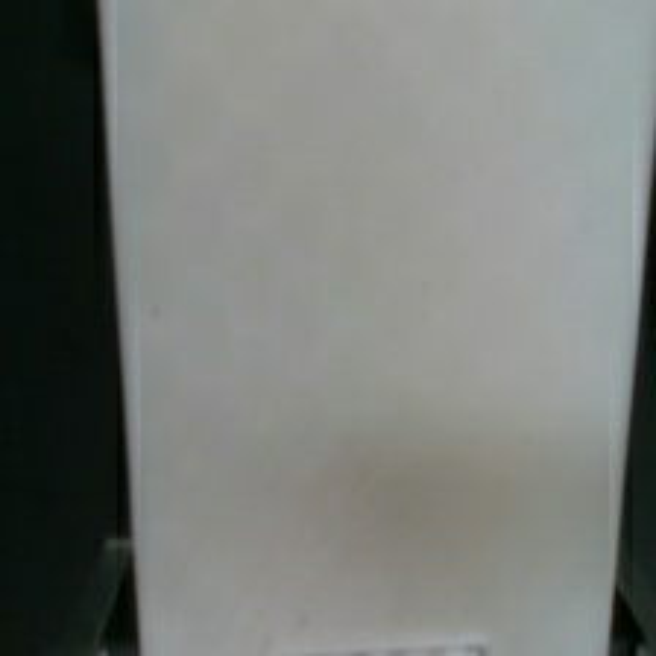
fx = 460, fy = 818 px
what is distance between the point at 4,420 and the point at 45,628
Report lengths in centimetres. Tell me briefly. 6.3cm
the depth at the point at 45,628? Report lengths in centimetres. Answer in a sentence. It's roughly 23.1cm from the lens.
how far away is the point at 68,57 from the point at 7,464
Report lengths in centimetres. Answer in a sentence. I get 11.1cm.
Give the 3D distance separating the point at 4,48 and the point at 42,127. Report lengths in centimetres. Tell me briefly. ~2.3cm
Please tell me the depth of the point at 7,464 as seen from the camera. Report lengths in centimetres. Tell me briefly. 21.8cm from the camera.
